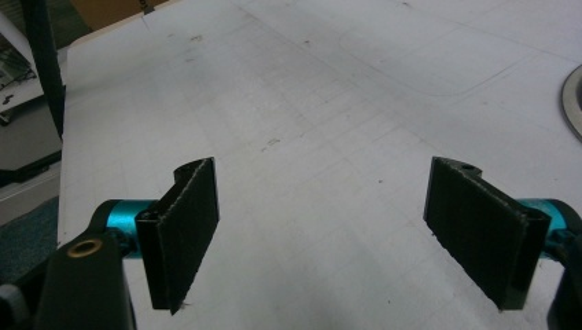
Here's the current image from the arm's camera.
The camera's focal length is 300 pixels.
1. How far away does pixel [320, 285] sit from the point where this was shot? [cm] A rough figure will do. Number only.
15
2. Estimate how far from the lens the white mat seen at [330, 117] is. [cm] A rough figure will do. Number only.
23
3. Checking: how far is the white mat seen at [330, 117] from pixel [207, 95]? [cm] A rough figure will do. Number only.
13
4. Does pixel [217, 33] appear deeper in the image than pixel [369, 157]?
yep
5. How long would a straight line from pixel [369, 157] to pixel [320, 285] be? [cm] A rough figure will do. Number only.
9
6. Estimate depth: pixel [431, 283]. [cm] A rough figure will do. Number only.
14
